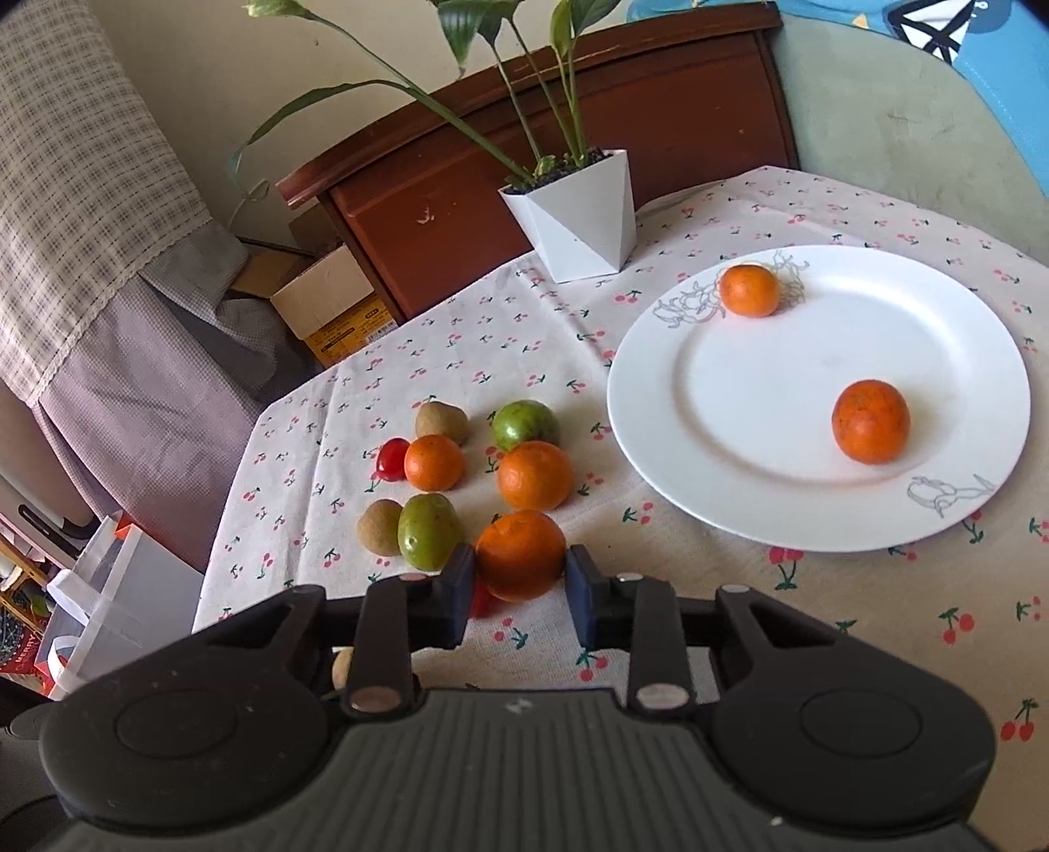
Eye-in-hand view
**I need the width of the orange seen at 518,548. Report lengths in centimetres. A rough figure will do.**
roughly 3 cm

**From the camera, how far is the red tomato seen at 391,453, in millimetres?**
roughly 266 mm

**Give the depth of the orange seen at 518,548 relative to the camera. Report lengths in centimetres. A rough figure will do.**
roughly 14 cm

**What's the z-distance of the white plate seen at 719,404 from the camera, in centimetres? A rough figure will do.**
roughly 20 cm

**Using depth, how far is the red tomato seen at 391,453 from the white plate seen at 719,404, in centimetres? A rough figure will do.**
roughly 17 cm

